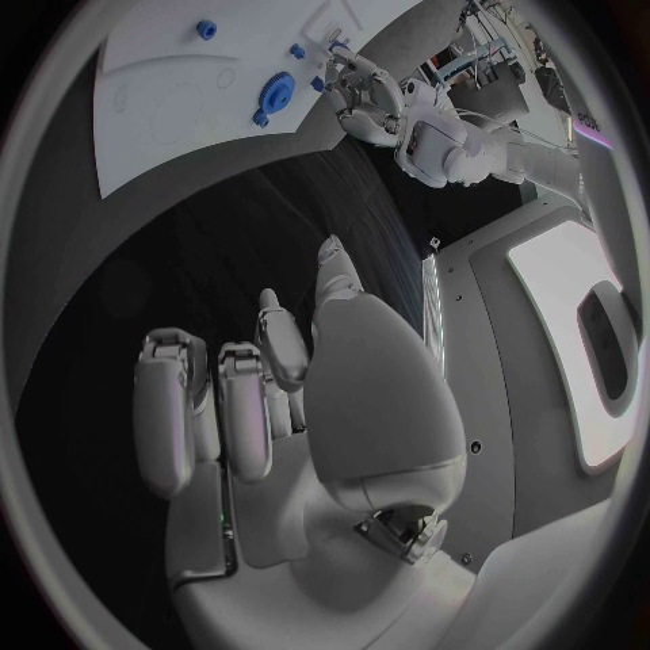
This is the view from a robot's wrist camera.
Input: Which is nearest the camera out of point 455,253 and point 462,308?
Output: Point 462,308
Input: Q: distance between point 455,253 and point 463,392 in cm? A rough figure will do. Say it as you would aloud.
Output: Two hundred fourteen centimetres
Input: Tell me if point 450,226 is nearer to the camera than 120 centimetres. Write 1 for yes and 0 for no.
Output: 0
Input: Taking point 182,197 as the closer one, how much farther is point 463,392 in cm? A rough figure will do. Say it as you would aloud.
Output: One hundred three centimetres
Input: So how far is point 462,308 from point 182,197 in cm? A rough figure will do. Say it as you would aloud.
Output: Two hundred forty-eight centimetres
